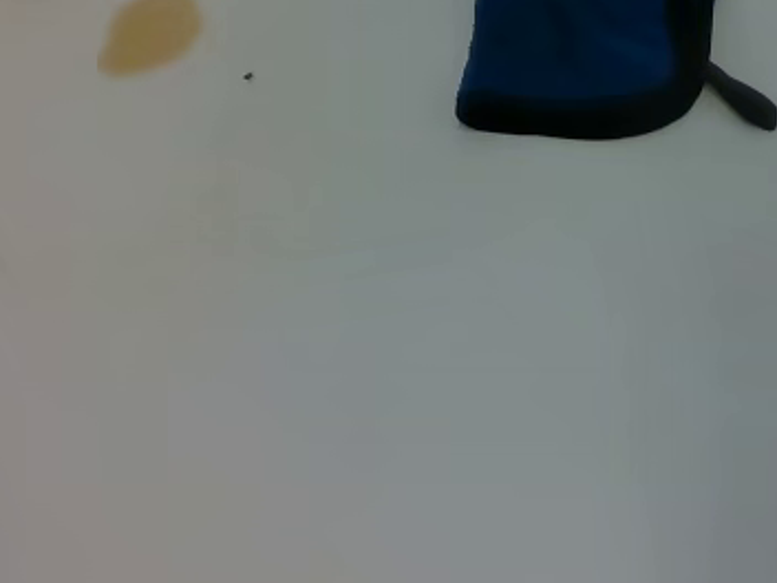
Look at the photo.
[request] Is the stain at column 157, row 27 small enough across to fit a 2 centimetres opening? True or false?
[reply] False
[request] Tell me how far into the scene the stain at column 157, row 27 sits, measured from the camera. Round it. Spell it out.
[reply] Sixty-two centimetres
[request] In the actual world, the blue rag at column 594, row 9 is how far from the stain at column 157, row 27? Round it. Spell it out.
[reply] Twenty centimetres
